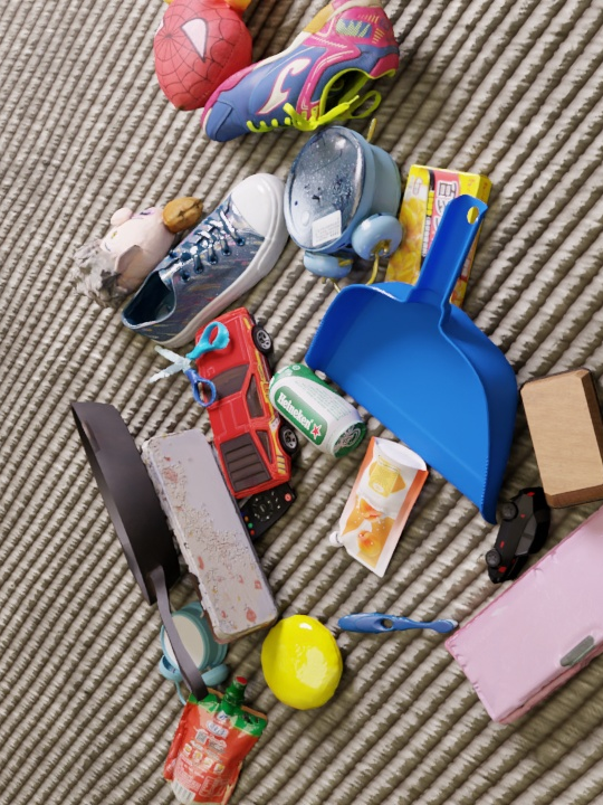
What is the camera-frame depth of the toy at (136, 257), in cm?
111.3
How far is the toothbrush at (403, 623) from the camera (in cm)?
97.3
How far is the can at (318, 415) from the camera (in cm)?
100.2
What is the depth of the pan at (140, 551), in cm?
104.0
